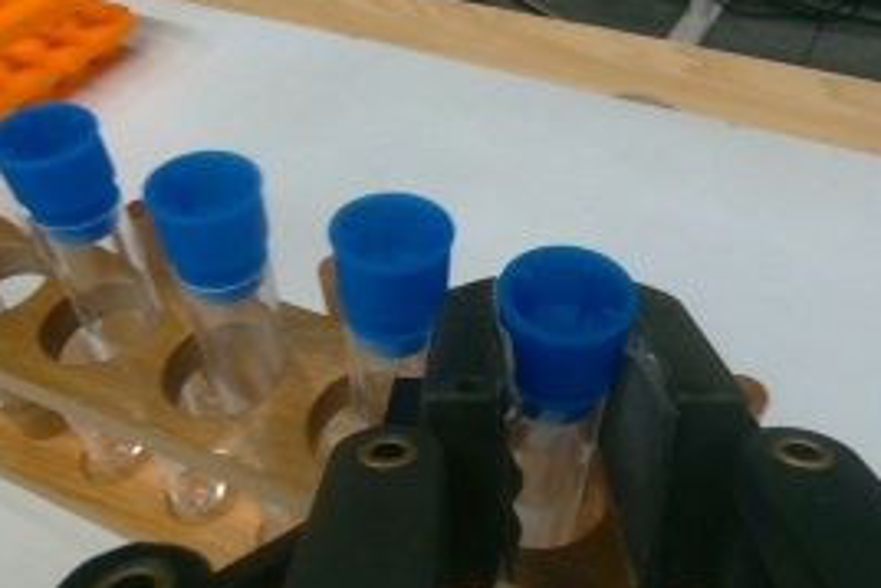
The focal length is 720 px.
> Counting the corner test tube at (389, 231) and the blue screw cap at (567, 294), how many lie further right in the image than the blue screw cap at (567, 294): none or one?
None.
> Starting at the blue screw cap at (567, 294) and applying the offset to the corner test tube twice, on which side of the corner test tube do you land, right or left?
Left.
